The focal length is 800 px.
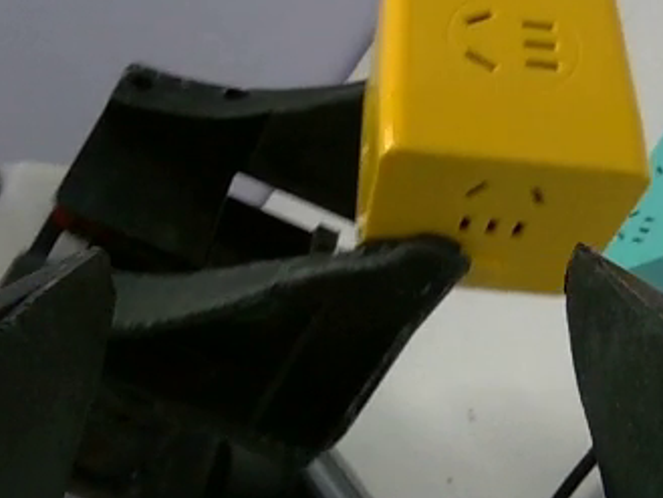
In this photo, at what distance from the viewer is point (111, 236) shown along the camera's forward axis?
244 mm

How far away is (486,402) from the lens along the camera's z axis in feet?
1.603

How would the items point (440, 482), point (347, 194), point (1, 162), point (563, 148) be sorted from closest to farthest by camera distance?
point (563, 148)
point (347, 194)
point (440, 482)
point (1, 162)

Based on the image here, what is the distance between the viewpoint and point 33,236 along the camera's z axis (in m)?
0.249

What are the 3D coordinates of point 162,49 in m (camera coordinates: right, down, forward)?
(-0.157, -0.186, 0.728)

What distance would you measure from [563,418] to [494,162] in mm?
315

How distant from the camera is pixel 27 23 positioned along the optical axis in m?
0.673

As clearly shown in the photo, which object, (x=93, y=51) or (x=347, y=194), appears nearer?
(x=347, y=194)

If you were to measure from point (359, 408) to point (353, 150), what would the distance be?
82 millimetres

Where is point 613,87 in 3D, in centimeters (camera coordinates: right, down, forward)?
(6.3, -3.6, 17.3)

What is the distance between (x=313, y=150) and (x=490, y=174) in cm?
10.3

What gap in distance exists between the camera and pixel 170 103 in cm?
26.0

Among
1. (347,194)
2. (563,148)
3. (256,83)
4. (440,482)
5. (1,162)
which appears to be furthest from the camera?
(256,83)

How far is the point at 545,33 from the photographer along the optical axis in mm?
179

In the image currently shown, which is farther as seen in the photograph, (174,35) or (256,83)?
(256,83)

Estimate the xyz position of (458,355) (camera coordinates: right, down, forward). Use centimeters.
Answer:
(8.3, 6.9, 52.4)

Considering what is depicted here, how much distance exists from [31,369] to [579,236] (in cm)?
12.1

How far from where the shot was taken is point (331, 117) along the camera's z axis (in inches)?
9.76

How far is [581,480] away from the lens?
0.402 meters

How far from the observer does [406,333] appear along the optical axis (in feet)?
0.682

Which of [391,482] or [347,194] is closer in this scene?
[347,194]

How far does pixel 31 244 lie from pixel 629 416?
19.1 cm
